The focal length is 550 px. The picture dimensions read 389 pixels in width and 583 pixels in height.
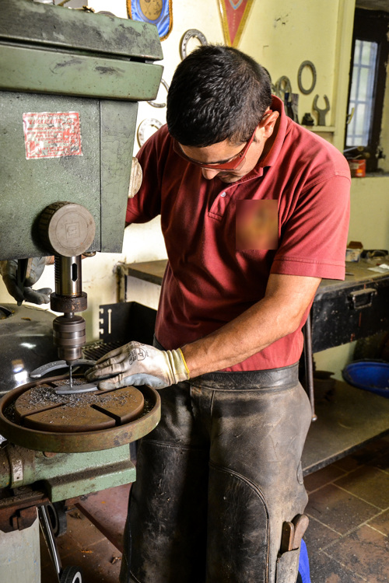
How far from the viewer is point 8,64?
746mm

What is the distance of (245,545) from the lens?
1.35 m

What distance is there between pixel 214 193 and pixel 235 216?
0.09 meters

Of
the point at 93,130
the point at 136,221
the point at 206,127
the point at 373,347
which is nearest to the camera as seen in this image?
the point at 93,130

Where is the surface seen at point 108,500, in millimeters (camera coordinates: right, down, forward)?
(-373, 907, 2375)

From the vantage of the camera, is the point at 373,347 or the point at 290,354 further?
the point at 373,347

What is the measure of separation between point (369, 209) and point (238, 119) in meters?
2.73

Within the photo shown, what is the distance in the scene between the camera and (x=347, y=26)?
3152mm

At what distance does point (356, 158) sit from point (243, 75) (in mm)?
2536

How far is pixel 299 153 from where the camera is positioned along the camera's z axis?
130 centimetres

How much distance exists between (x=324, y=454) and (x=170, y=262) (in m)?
1.34

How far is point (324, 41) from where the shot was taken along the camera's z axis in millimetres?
3145

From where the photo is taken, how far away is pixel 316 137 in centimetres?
135

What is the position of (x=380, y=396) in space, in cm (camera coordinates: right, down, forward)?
(106, 60, 312)

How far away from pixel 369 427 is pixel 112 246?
2.14 meters

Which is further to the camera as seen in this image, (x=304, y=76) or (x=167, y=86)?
(x=304, y=76)

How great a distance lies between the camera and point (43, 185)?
2.79 feet

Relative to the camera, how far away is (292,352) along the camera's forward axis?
143cm

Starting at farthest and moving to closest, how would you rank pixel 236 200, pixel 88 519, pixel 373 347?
pixel 373 347 > pixel 88 519 > pixel 236 200

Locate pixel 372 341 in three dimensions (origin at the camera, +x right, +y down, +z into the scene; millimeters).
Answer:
(1257, 355, 3869)

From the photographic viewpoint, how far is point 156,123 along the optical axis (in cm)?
251

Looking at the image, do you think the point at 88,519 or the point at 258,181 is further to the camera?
the point at 88,519

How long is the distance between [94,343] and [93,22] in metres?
1.72
